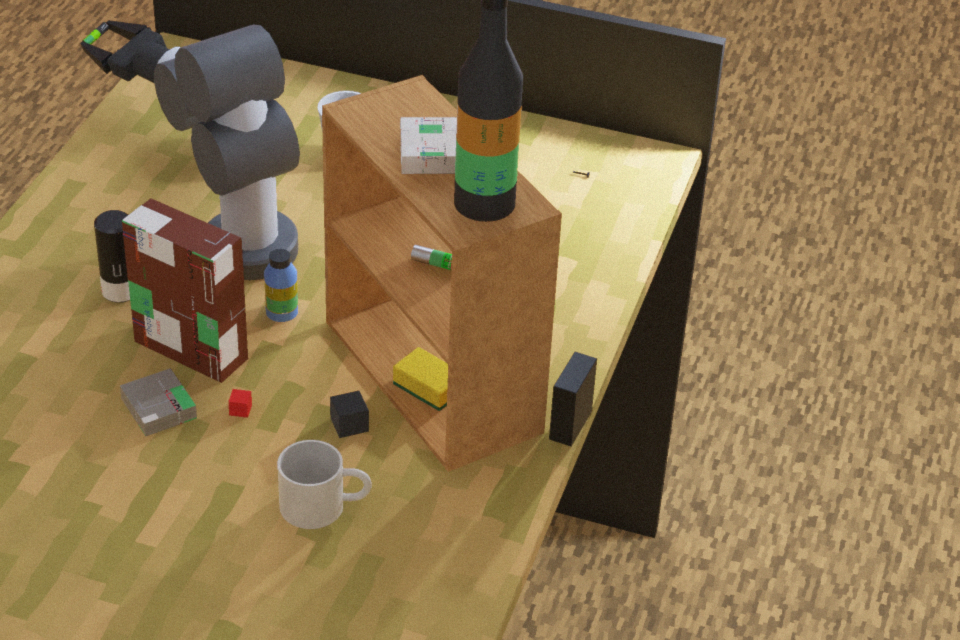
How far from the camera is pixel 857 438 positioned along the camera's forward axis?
3969 mm

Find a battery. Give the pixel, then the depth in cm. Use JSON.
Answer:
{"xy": [432, 257], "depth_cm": 257.7}

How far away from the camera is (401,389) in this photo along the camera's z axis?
267.4 cm

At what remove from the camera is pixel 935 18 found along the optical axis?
5.215 metres

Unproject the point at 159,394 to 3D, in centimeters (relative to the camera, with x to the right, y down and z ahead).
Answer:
(-43.2, 10.1, 262.4)

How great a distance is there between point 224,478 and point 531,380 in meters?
0.422

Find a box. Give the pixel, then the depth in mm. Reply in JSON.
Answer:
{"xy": [186, 289], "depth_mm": 2607}

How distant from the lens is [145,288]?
2656 millimetres

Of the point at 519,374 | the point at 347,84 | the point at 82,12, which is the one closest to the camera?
the point at 519,374

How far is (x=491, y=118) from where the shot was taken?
227.0 centimetres

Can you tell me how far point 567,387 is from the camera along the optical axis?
8.386 feet

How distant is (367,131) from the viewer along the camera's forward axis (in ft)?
8.214

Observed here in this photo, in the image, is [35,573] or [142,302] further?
[142,302]

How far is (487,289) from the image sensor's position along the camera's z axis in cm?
239.6

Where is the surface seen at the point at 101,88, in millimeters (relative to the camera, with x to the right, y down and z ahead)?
(-938, -574, 4821)

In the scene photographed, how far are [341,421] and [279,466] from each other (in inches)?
6.24

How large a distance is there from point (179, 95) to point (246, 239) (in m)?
0.265

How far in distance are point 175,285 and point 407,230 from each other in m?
0.321

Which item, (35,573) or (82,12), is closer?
(35,573)
